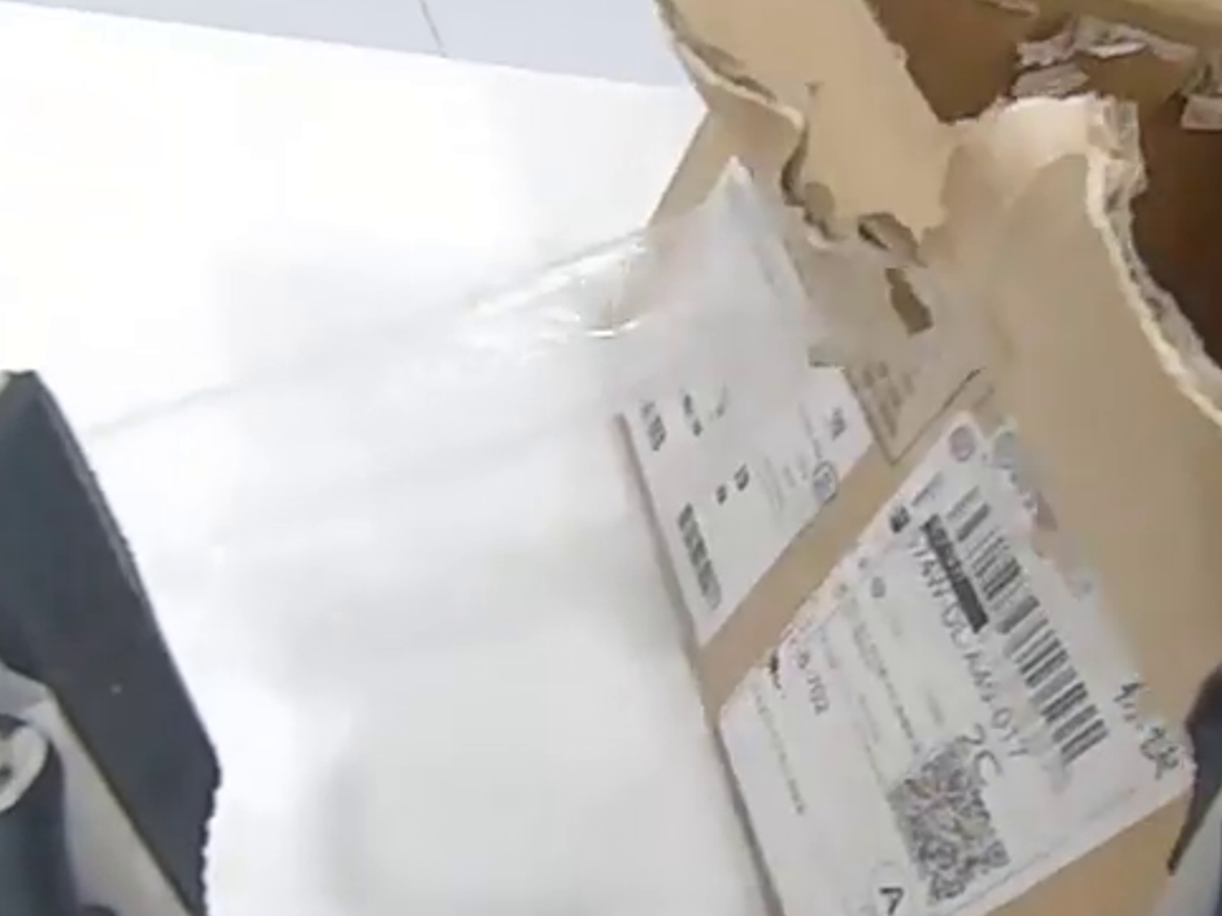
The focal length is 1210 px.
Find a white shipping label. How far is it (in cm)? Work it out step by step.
Location: (944, 730)
Opposite edges: (834, 571), (1013, 897)
Span in pixels = √((1013 − 834)² + (897 − 571)²) = 372 px
Real span ≈ 7.9 cm
Depth = focal length × real span ÷ span in pixels = 1210 × 7.9 ÷ 372 = 25.7 cm
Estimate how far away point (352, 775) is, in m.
0.291
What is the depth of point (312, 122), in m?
0.433
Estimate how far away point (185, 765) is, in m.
0.104
